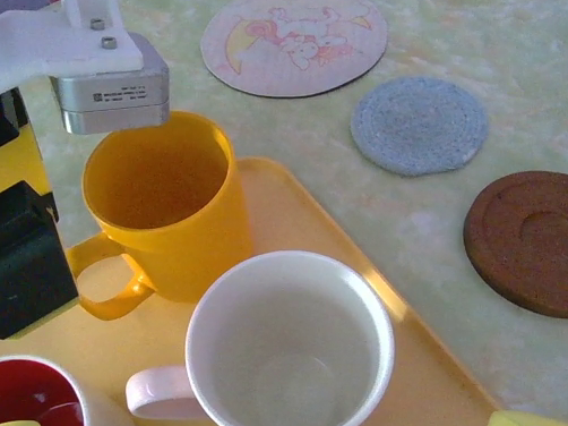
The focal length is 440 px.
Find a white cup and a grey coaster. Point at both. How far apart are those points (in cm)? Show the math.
White cup: pixel (287, 350), depth ≈ 26.1 cm
Grey coaster: pixel (419, 124), depth ≈ 35.2 cm
Gap in the image plane ≈ 19.8 cm
Depth gap = 35.2 - 26.1 = 9.1 cm
Distance = √(gap in the image plane² + depth gap²) = √(19.8² + 9.1²) = 21.8 cm
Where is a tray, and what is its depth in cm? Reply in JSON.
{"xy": [424, 366], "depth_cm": 26.1}
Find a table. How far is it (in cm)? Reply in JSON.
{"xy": [525, 60], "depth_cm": 38.3}
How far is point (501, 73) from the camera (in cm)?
37.8
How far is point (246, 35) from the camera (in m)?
0.44
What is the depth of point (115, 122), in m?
0.17
